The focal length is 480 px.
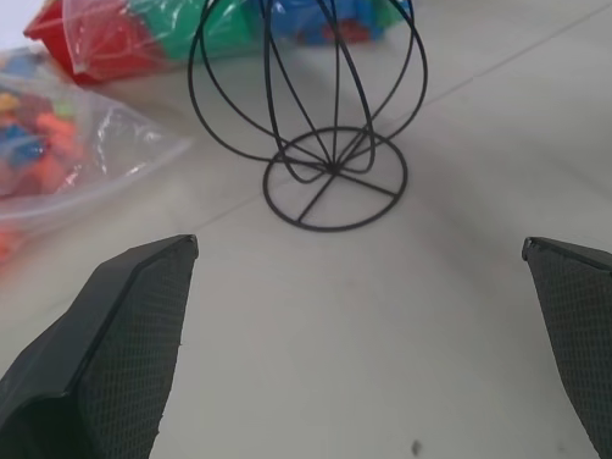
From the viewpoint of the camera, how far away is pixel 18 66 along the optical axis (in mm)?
490

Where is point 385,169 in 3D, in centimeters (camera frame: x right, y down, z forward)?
(6.8, -5.1, 40.8)

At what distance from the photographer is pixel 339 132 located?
446mm

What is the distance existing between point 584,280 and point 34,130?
1.495 ft

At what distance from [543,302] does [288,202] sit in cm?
31.4

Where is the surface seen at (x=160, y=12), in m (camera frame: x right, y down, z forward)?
(-0.151, -0.225, 0.494)

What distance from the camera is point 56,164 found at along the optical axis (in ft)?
1.339

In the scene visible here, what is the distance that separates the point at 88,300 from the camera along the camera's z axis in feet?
0.228

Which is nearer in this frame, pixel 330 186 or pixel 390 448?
pixel 390 448

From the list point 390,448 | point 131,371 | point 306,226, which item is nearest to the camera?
point 131,371

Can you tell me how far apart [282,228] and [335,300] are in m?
0.080

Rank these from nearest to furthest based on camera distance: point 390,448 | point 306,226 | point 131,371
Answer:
point 131,371 → point 390,448 → point 306,226

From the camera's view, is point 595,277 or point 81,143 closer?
point 595,277

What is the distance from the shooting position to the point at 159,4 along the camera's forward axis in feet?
1.606

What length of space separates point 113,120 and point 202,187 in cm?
10.7

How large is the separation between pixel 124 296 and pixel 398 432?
240 mm

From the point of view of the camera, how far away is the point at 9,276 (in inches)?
15.46

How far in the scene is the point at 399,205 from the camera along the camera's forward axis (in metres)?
0.381

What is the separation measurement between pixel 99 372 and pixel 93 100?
1.363 ft

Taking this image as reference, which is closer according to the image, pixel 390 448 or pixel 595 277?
pixel 595 277

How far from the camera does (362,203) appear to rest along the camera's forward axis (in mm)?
389

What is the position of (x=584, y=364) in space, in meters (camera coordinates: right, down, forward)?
(0.048, 0.023, 0.081)

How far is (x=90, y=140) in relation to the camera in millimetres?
427
